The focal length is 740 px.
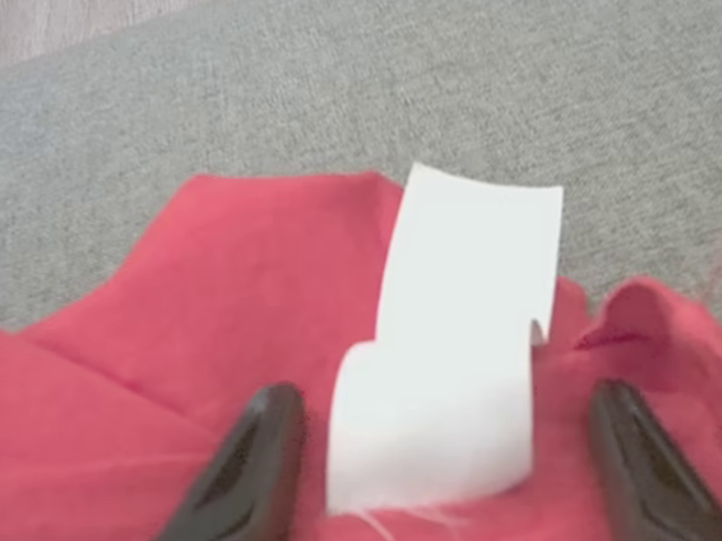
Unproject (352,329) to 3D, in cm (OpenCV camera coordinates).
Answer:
(-0.1, 0.9, 10.7)

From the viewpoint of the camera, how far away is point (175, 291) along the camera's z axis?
10.8cm

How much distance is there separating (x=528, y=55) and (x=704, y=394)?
0.108 meters

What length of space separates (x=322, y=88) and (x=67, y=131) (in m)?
0.071

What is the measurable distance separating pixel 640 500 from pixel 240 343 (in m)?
0.058

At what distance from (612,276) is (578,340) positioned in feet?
0.093

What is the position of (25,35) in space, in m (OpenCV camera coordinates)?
(-0.412, -0.289, 0.994)

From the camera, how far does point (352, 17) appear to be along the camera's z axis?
21.1 centimetres

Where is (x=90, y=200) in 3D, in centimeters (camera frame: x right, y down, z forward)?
(-6.4, -1.6, 18.9)

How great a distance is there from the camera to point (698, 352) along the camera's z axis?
0.094 meters

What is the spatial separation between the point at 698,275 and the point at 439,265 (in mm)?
53

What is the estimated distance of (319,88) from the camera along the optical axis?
7.58 inches

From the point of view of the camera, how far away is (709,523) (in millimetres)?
74

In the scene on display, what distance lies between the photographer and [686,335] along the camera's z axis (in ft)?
0.310

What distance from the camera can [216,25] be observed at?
228 mm

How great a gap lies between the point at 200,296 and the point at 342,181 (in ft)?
0.089

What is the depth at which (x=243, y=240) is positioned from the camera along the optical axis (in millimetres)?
110

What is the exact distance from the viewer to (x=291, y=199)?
113mm
